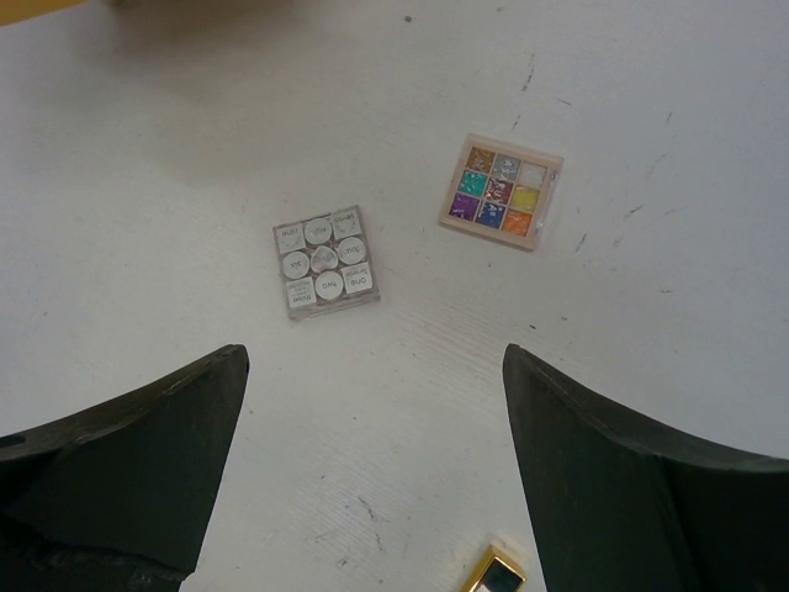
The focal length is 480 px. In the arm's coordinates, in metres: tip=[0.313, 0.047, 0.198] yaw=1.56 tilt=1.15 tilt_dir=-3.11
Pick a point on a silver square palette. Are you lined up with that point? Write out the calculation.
Silver square palette: at (327, 274)
Going straight down, the gripper lands at: (411, 397)
Error right in the picture: about -0.058 m
Error up in the picture: about 0.083 m
Picture right, in the arm's axes = (cos(yaw), sin(yaw)) = (cos(1.56), sin(1.56)) = (0.011, 1.000)
Picture up, in the arm's axes = (-sin(yaw), cos(yaw)) = (-1.000, 0.011)
Move = error right * picture right + error up * picture up = -0.058 * (0.011, 1.000) + 0.083 * (-1.000, 0.011) = (-0.084, -0.057) m
Goal = tip + move = (0.313, 0.047) + (-0.084, -0.057) = (0.229, -0.010) m
Length of the move = sqrt((-0.084)^2 + (-0.057)^2) = 0.102 m
Lined up (within 0.02 m)? 0.102 >= 0.02, so no
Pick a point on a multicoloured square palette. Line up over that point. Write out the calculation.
Multicoloured square palette: at (502, 184)
Going straight down, the gripper lands at: (411, 397)
Error right in the picture: about 0.066 m
Error up in the picture: about 0.149 m
Picture right, in the arm's axes = (cos(yaw), sin(yaw)) = (cos(1.56), sin(1.56)) = (0.011, 1.000)
Picture up, in the arm's axes = (-sin(yaw), cos(yaw)) = (-1.000, 0.011)
Move = error right * picture right + error up * picture up = 0.066 * (0.011, 1.000) + 0.149 * (-1.000, 0.011) = (-0.148, 0.068) m
Goal = tip + move = (0.313, 0.047) + (-0.148, 0.068) = (0.165, 0.115) m
Length of the move = sqrt((-0.148)^2 + 0.068^2) = 0.163 m
Lined up before the move (within 0.02 m)? 0.163 >= 0.02, so no
